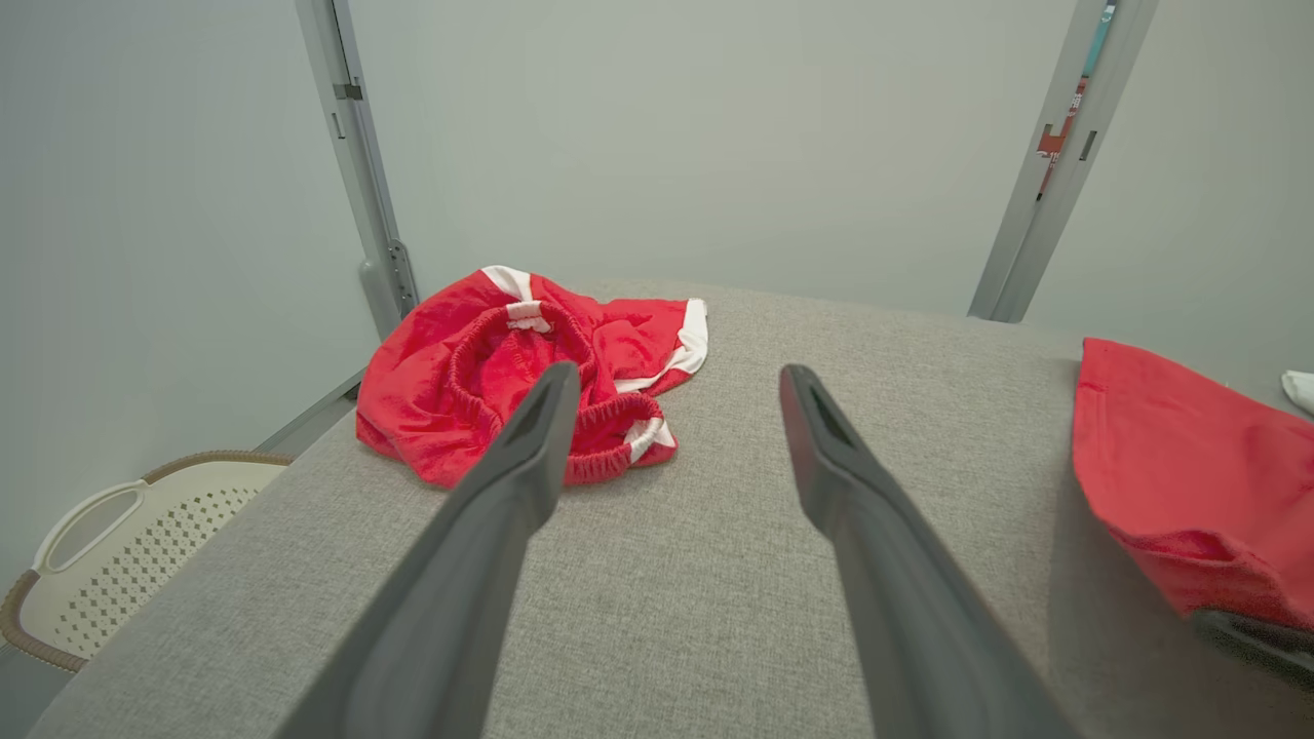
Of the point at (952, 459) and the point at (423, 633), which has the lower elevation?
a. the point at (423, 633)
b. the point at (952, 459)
b
